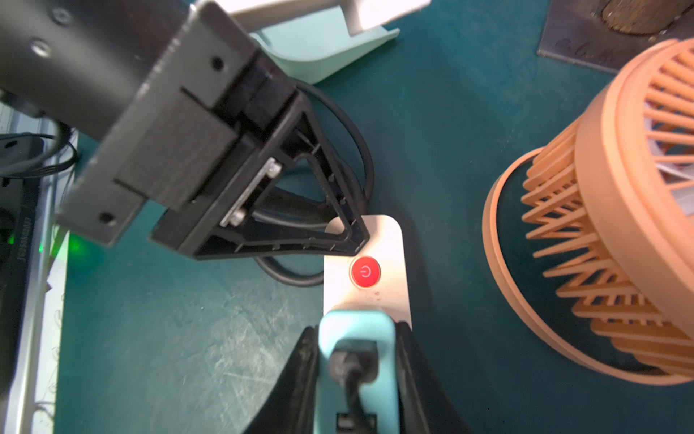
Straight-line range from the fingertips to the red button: 0.046 meters.
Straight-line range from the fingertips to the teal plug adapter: 0.018 meters.
